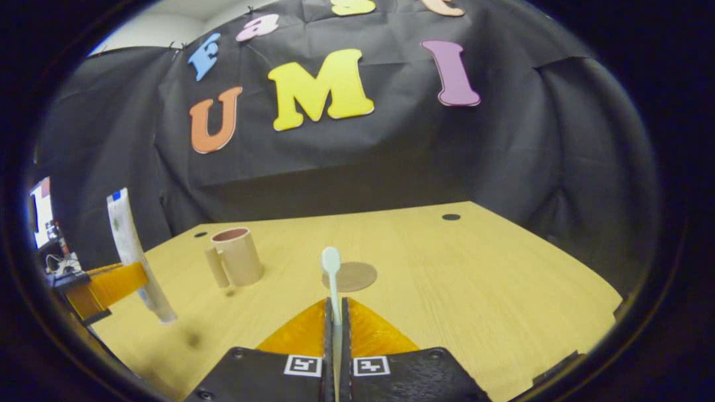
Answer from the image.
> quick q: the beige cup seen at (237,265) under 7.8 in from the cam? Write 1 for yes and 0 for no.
0
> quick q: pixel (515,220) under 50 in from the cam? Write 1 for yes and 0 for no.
1
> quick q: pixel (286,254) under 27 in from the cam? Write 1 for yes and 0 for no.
1
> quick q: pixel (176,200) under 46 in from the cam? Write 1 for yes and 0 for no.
1
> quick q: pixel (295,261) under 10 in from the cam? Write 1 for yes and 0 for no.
0
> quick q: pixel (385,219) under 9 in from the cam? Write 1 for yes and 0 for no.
0
